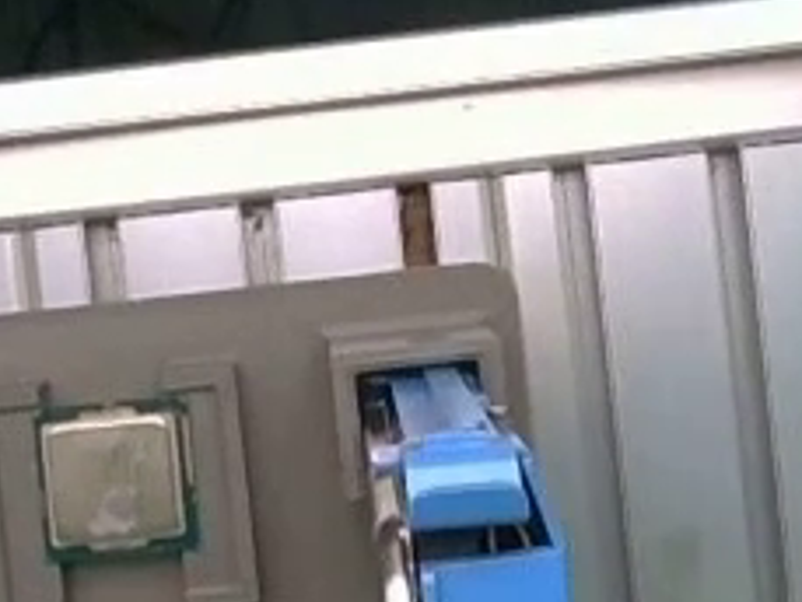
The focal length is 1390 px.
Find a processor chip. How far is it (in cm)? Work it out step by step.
Pixel: (117, 498)
Endpoints: (109, 407), (121, 553)
Apparent size = sqrt((121 - 109)**2 + (553 - 407)**2) = 146 px
Real size ~ 3.5 cm
Depth = focal length * real size / apparent size = 1390 * 3.5 / 146 = 33.3 cm
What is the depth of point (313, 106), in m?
0.351
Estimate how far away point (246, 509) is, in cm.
33.3
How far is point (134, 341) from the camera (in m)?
0.342
